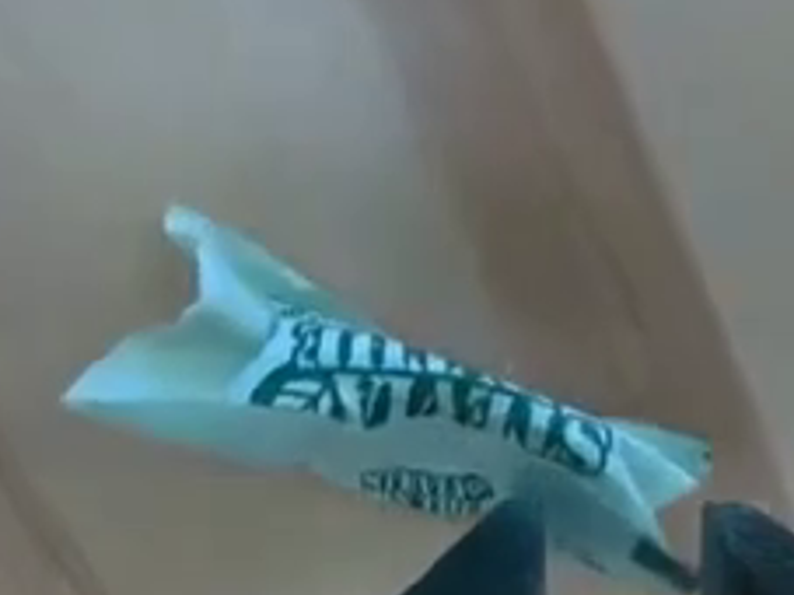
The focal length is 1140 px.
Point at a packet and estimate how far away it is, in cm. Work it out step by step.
Pixel: (278, 369)
Edges: (171, 323), (696, 485)
Apparent size = √((696 - 171)² + (485 - 323)²) = 549 px
True size ≈ 5.4 cm
Distance = focal length · true size / apparent size = 1140 · 5.4 / 549 = 11.2 cm
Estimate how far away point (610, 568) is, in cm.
12.0
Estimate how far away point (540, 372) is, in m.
0.114
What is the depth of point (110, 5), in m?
0.104
